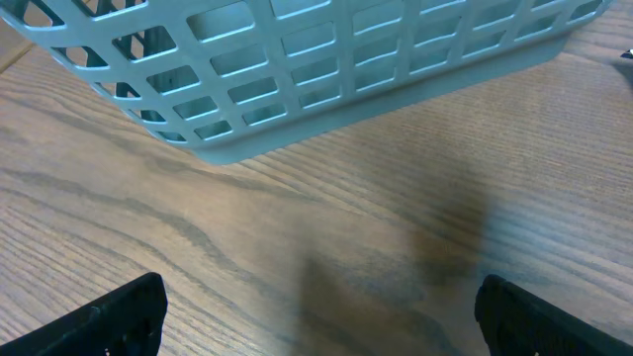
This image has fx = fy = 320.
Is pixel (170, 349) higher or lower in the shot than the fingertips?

Lower

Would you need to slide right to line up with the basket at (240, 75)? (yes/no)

No

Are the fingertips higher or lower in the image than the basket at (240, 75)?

Lower

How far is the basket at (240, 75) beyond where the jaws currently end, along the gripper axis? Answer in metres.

About 0.097 m

